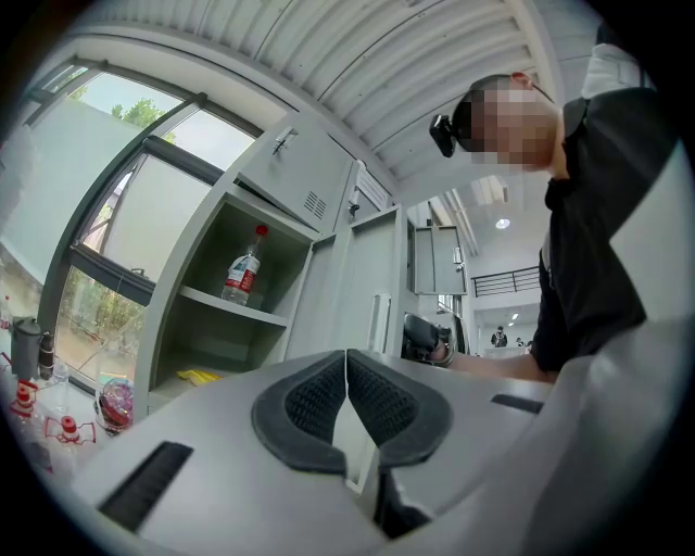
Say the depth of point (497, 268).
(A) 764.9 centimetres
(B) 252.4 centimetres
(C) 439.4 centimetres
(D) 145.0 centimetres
C
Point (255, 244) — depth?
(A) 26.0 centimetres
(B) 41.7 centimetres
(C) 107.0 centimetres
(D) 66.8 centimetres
B
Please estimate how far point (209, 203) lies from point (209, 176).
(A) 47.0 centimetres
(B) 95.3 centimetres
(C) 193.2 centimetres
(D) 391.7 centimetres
B
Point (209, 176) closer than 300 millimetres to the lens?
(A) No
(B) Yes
A
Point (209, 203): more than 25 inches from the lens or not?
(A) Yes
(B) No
B
